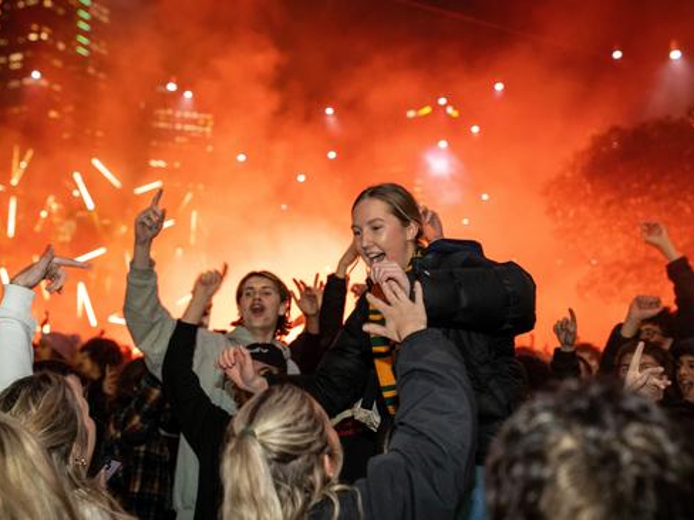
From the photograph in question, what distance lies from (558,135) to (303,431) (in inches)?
914

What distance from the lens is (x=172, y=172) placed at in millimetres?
47351

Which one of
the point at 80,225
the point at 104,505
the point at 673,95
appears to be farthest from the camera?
the point at 80,225

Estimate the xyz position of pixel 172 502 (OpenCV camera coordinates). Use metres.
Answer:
(-1.06, 1.48, 5.01)

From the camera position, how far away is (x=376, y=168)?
3057 centimetres

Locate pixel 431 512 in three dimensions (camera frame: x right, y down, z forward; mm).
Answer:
(217, 648, 2077)

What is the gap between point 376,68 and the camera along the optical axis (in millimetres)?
27920

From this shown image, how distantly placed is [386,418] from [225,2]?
26.6m

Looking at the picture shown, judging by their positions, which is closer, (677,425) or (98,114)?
(677,425)

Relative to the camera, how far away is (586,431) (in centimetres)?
123

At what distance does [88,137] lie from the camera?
42.3m

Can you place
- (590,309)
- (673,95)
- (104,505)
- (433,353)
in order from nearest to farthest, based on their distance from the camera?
(433,353) → (104,505) → (673,95) → (590,309)

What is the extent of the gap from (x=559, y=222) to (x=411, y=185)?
6.72m

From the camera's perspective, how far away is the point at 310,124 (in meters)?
31.6

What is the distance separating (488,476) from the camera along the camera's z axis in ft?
4.48

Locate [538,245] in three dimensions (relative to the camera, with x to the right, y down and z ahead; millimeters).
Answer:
(6195, -484, 26083)

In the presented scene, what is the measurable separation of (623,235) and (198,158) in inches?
894

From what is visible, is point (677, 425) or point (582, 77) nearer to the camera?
point (677, 425)

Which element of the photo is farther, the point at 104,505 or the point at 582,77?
the point at 582,77

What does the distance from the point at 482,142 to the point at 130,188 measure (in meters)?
29.7

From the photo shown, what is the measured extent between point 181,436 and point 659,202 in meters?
19.0

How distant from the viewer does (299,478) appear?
2394mm

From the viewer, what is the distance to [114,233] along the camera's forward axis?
46221 millimetres
